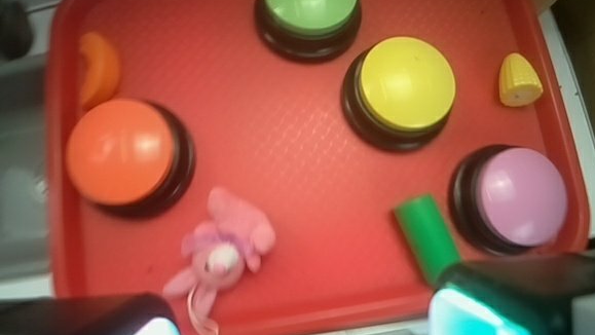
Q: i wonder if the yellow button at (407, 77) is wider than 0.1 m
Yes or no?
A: No.
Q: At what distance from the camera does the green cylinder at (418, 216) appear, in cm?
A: About 24.4 cm.
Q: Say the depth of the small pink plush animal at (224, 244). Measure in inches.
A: About 8.7 in.
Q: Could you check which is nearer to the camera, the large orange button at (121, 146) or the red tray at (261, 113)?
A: The large orange button.
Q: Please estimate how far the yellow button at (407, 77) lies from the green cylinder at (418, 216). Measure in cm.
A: About 10.1 cm.
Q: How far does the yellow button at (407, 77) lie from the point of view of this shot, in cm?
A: About 24.5 cm.
